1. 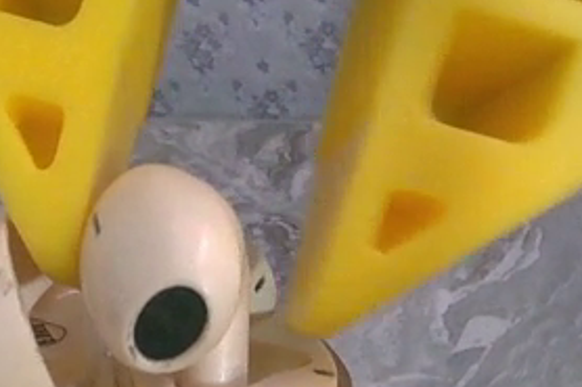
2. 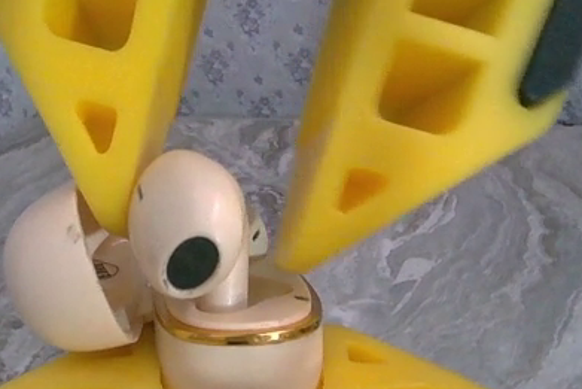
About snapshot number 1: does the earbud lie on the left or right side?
Left.
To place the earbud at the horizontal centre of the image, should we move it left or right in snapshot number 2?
Right.
